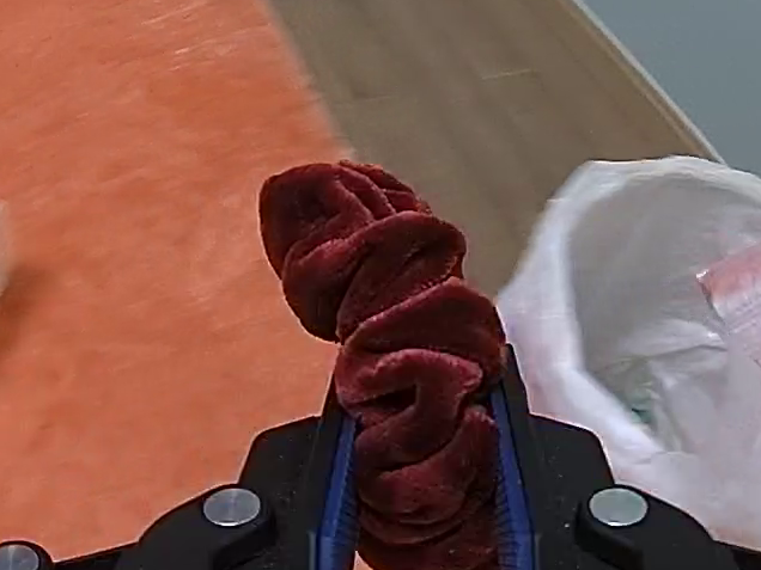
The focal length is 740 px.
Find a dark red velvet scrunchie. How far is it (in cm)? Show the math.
Location: (364, 264)
Edges: (336, 392), (504, 340)
Size in pixels = sqrt((504 - 336)^2 + (392 - 340)^2) = 176 px
True size: about 2.5 cm
Distance from the camera = focal length * true size / size in pixels = 740 * 2.5 / 176 = 10.5 cm
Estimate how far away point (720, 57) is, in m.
1.111
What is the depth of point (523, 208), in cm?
109.1
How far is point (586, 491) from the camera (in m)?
0.081
